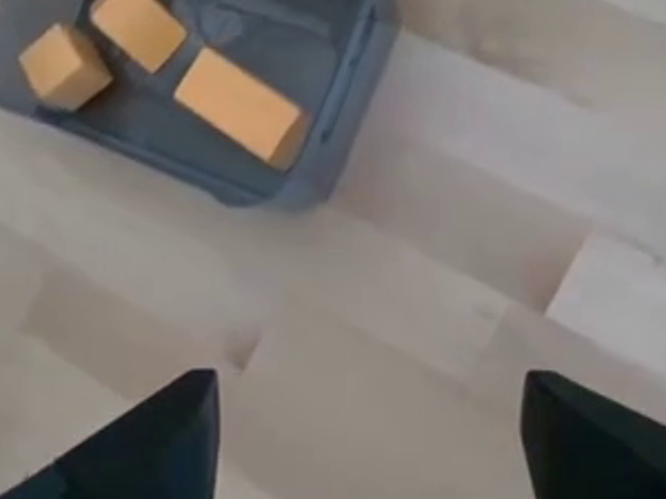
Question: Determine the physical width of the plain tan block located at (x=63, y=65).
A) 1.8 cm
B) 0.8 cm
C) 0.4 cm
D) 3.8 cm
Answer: D) 3.8 cm

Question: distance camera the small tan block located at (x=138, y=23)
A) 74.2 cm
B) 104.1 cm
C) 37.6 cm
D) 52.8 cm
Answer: C) 37.6 cm

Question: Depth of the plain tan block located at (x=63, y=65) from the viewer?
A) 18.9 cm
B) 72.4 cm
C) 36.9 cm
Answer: C) 36.9 cm

